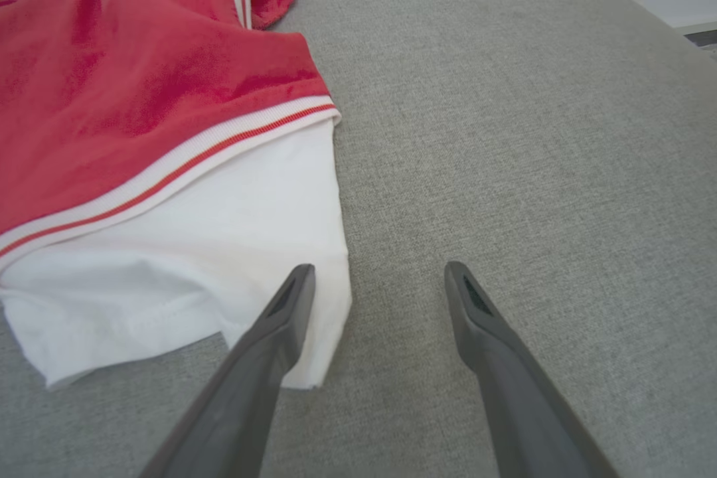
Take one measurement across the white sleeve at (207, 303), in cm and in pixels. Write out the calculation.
Physical size ≈ 11.2 cm
Edge pixels: (45, 379), (345, 240)
Size in pixels = √((345 − 45)² + (379 − 240)²) = 331 px
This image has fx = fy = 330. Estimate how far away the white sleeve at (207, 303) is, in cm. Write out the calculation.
Distance = focal length × physical size ÷ size in pixels = 330 × 11.2 ÷ 331 = 11.2 cm
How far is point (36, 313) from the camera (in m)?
0.106
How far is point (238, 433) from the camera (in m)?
0.060
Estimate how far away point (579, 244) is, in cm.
12.9
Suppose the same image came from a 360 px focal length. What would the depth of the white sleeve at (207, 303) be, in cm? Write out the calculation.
Distance = focal length × physical size ÷ size in pixels = 360 × 11.2 ÷ 331 = 12.2 cm
